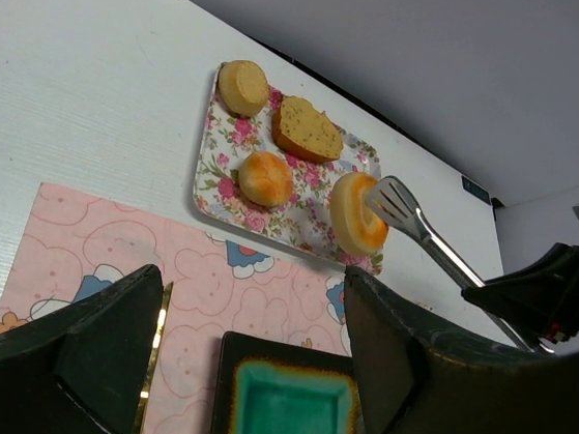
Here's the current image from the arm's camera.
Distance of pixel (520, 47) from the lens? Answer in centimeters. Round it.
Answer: 60 cm
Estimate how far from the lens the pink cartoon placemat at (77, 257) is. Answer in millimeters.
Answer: 339 mm
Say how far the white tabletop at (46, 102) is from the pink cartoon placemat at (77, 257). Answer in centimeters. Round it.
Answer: 15 cm
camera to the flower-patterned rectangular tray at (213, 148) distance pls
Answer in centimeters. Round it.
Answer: 47 cm
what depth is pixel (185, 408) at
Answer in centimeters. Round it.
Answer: 36 cm
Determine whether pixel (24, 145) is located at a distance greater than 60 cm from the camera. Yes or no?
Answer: no
